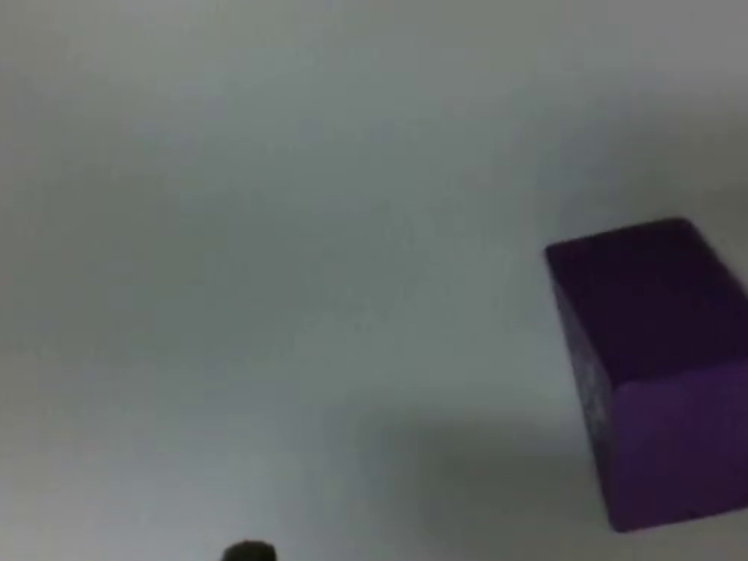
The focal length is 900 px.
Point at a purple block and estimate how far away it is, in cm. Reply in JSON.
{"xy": [668, 371], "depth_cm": 15.0}
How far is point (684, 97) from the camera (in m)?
0.18
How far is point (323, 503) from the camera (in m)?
0.18
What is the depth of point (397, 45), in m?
0.18
